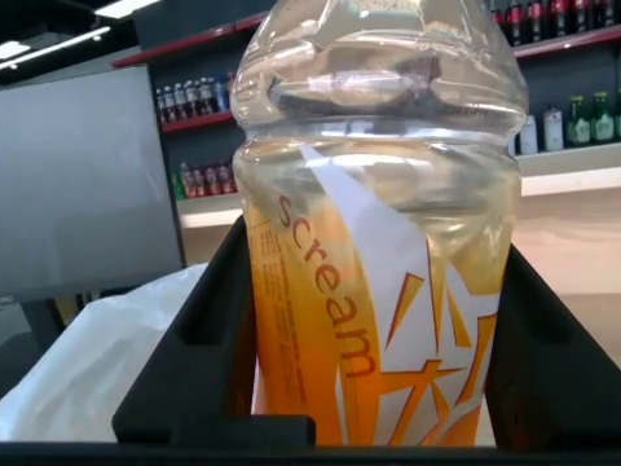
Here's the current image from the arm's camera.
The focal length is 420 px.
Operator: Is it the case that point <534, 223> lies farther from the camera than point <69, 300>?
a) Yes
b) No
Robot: b
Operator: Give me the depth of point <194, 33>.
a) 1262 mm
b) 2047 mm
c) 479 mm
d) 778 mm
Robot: b
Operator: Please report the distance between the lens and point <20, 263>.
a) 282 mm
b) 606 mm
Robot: b
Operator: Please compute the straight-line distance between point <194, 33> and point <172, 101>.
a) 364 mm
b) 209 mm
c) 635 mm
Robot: a
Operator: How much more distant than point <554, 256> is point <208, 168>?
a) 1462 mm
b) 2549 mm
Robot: a
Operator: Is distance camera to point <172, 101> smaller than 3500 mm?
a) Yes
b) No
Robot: a
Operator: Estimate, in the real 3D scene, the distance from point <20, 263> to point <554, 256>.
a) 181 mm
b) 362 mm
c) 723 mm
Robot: c
